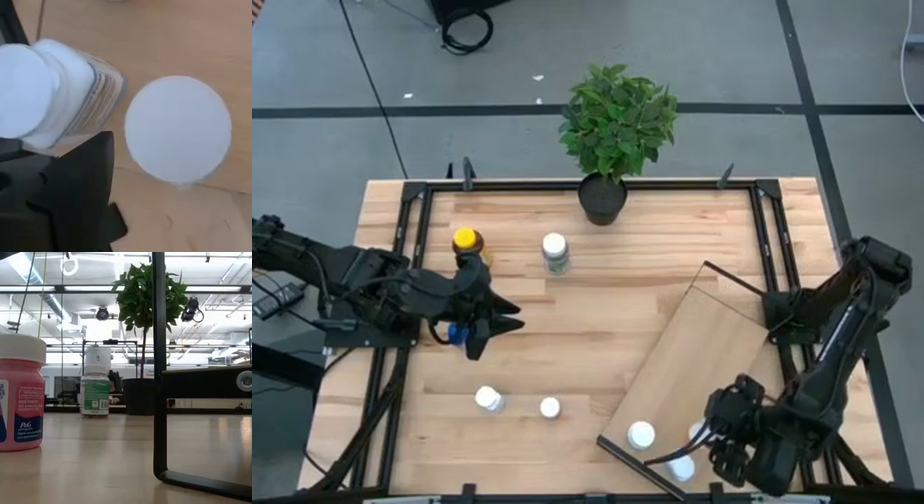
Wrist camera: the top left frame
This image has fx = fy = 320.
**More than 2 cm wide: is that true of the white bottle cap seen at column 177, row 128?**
yes

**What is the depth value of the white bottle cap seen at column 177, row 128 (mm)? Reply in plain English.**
Along the camera's viewing axis, the white bottle cap seen at column 177, row 128 is 129 mm out.

